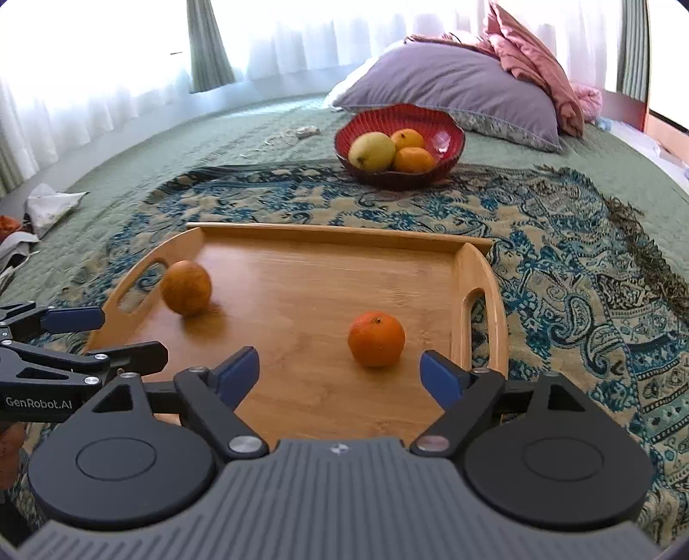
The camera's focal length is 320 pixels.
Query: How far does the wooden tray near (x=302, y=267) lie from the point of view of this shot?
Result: Around 331 mm
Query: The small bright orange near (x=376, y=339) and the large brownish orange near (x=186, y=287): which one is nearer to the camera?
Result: The small bright orange
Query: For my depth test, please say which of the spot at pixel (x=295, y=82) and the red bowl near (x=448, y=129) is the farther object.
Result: The spot at pixel (x=295, y=82)
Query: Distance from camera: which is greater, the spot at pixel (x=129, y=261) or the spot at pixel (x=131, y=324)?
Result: The spot at pixel (x=129, y=261)
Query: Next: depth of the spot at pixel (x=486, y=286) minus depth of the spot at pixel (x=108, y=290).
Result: Around -106 mm
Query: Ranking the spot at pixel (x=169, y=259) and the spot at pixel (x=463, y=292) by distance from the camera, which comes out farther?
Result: The spot at pixel (x=169, y=259)
